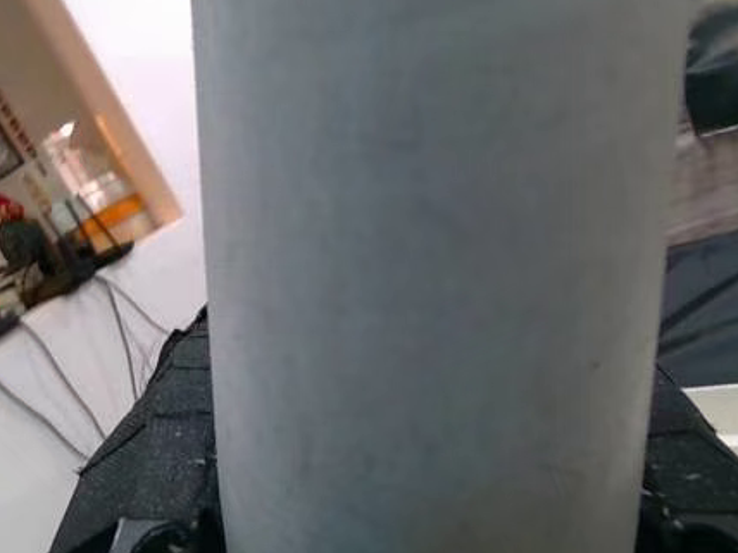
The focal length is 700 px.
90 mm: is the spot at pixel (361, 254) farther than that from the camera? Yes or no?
No.
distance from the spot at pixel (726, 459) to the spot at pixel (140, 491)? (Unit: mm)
Close to 55 mm.
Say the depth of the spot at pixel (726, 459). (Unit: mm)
71 mm or so.
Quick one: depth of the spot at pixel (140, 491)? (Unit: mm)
Maybe 62 mm.
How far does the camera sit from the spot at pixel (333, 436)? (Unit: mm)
55 mm, roughly.
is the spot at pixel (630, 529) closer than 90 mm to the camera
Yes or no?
Yes.
